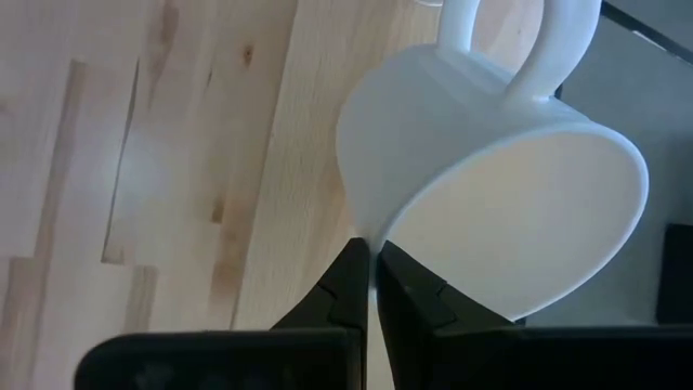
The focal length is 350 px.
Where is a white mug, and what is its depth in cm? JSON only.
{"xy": [499, 184], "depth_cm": 14.3}
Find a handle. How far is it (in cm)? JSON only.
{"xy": [571, 15], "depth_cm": 8.9}
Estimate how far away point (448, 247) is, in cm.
14.7
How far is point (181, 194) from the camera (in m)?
0.303
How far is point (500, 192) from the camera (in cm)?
14.4
